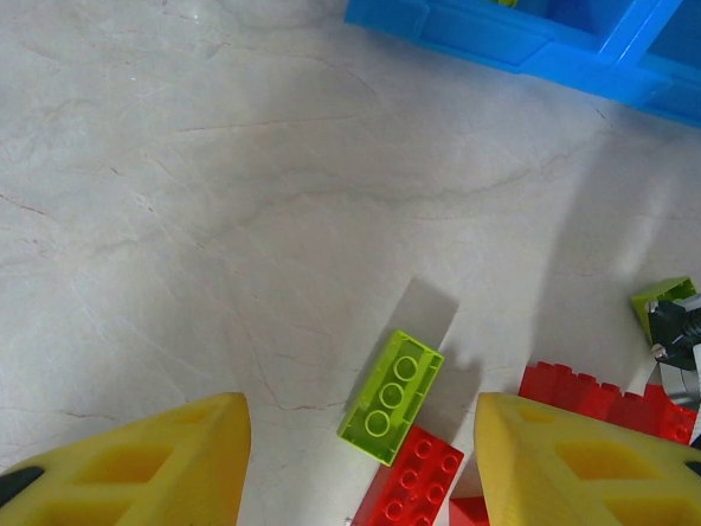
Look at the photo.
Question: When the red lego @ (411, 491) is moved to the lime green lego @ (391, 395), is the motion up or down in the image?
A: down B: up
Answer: B

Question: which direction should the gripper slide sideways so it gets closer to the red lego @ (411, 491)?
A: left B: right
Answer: B

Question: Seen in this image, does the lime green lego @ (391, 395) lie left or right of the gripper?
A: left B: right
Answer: B

